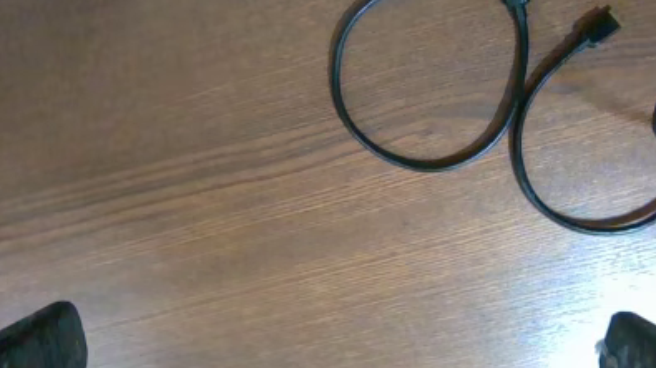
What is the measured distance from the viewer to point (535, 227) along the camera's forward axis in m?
0.356

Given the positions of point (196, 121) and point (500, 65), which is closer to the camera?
point (500, 65)

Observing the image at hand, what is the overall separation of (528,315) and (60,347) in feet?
1.086

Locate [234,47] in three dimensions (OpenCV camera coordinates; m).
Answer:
(-0.063, -0.093, 0.363)

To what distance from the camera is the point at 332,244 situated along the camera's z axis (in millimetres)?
373

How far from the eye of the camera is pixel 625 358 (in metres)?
0.088

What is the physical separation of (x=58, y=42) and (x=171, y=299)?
198mm

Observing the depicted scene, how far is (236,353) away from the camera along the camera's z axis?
1.282ft

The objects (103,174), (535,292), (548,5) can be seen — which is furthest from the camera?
(103,174)

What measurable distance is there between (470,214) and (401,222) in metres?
0.047

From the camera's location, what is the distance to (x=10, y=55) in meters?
0.382

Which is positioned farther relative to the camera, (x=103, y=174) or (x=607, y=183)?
(x=103, y=174)

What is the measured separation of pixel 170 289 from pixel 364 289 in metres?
0.137

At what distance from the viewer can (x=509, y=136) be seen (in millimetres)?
350

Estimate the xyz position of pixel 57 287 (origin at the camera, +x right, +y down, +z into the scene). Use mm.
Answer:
(-194, 74, 400)

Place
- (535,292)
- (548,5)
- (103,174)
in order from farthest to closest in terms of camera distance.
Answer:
(103,174)
(535,292)
(548,5)

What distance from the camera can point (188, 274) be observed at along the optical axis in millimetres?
387

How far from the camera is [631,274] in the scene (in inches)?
13.88

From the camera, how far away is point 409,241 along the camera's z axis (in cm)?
36.6

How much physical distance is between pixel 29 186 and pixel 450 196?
29.8 centimetres

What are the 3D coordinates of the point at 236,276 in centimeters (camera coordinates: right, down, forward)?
(-6.3, 6.3, 38.3)

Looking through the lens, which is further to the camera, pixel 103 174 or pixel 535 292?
pixel 103 174
